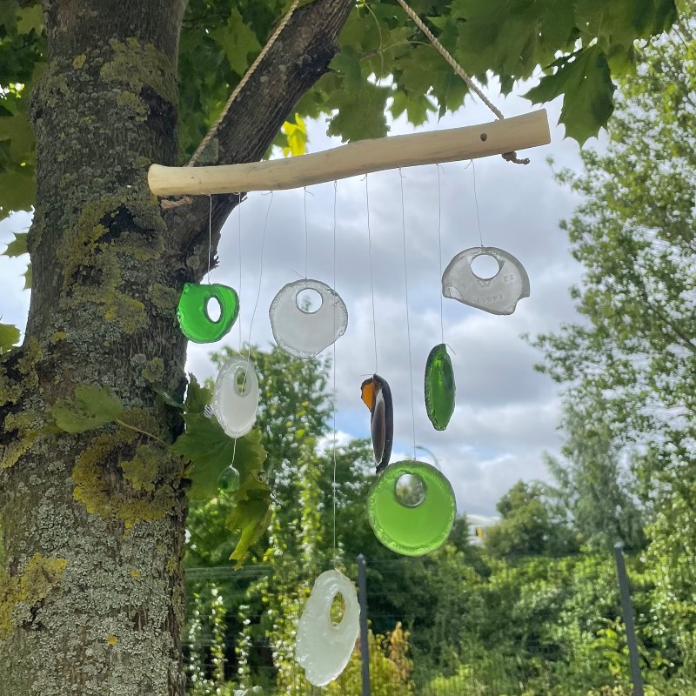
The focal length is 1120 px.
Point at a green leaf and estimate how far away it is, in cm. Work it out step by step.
Pixel: (579, 92)
Edge pixels: (578, 142), (580, 50)
Span in pixels = √((580 - 578)² + (142 - 50)²) = 92 px
Actual span ≈ 10.0 cm
Depth = focal length · actual span / span in pixels = 1120 · 10.0 / 92 = 121.7 cm
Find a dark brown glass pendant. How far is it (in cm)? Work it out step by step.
Pixel: (379, 418)
Edge pixels: (375, 375), (384, 466)
Span in pixels = √((384 - 375)² + (466 - 375)²) = 91 px
Actual span ≈ 7.7 cm
Depth = focal length · actual span / span in pixels = 1120 · 7.7 / 91 = 94.8 cm
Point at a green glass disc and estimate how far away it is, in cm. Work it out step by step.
Pixel: (411, 508)
Edge pixels: (406, 461), (416, 555)
Span in pixels = √((416 - 406)² + (555 - 461)²) = 95 px
Actual span ≈ 7.7 cm
Depth = focal length · actual span / span in pixels = 1120 · 7.7 / 95 = 90.8 cm
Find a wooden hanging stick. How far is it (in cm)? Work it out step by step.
Pixel: (357, 157)
Edge pixels: (151, 189), (548, 130)
Span in pixels = √((548 - 151)² + (189 - 130)²) = 401 px
Actual span ≈ 33.1 cm
Depth = focal length · actual span / span in pixels = 1120 · 33.1 / 401 = 92.4 cm
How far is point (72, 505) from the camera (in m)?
0.954
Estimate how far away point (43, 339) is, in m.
1.026
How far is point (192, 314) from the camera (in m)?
0.983
